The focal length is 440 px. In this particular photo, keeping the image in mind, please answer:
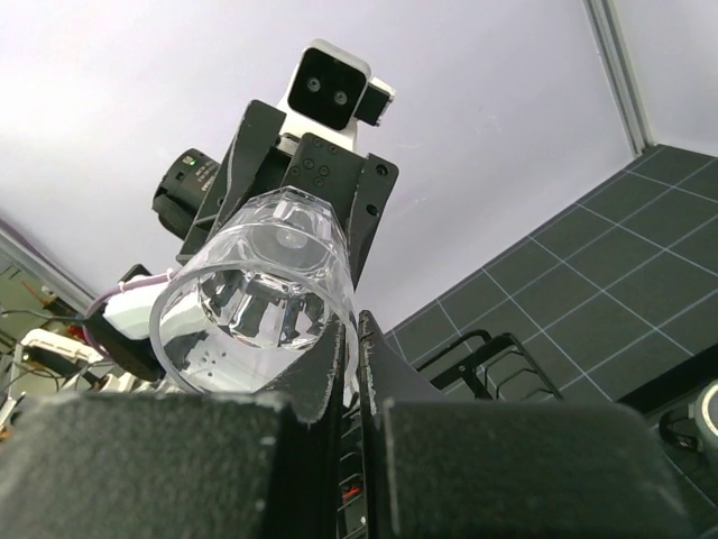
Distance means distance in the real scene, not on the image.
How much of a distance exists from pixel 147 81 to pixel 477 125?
1.821 feet

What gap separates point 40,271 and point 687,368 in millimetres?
962

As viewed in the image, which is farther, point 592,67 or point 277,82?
point 592,67

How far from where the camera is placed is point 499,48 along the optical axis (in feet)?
2.434

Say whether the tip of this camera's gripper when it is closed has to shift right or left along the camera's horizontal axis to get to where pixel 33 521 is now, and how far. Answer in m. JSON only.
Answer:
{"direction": "left", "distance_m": 0.019}

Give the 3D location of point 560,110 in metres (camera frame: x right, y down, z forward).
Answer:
(0.371, -0.294, 0.810)

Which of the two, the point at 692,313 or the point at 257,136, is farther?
the point at 692,313

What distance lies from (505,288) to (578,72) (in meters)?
0.410

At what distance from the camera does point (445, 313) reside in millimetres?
832

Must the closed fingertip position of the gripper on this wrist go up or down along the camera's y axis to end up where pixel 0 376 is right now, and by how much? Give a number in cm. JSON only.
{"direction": "down", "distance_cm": 26.9}

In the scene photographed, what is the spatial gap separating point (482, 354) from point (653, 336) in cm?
32.5

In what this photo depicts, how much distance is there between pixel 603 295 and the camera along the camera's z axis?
0.654m

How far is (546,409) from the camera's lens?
34mm

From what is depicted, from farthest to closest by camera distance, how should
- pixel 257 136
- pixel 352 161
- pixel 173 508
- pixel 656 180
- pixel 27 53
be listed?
1. pixel 656 180
2. pixel 27 53
3. pixel 352 161
4. pixel 257 136
5. pixel 173 508

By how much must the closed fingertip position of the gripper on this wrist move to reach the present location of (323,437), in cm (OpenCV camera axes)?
(-0.1, -0.1, -10.4)

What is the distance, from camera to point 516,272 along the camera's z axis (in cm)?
79.8

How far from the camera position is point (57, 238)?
0.751 meters

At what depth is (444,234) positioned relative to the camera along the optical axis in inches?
34.63

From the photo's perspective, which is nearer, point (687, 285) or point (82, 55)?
point (687, 285)

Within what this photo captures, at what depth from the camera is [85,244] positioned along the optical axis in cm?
76.3

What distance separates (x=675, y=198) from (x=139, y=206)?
35.17 inches

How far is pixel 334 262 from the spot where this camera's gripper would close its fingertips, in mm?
21

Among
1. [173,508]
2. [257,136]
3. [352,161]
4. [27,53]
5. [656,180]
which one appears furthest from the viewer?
[656,180]

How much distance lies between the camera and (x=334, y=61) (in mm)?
259

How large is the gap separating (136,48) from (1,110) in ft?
0.736

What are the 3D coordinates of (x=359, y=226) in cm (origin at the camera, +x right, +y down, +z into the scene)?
(-0.1, -2.2, 22.7)

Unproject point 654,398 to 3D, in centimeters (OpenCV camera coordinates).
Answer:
(31.6, 13.9, 46.7)
